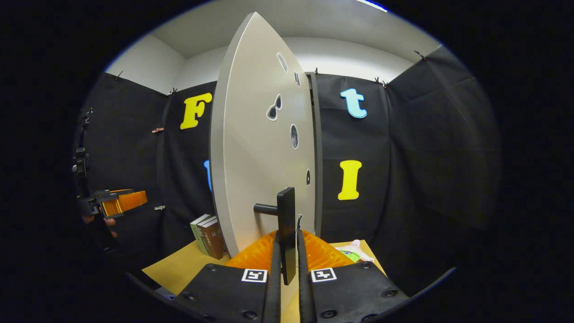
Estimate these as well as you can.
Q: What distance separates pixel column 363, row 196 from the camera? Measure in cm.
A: 94.4 cm
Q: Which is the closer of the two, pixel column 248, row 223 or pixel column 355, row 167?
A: Pixel column 248, row 223
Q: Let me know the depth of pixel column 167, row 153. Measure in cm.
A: 87.2 cm
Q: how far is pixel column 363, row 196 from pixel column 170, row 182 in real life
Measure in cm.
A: 149.2 cm
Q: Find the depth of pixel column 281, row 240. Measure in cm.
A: 10.6 cm
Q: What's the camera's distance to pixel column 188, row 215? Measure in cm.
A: 93.1 cm
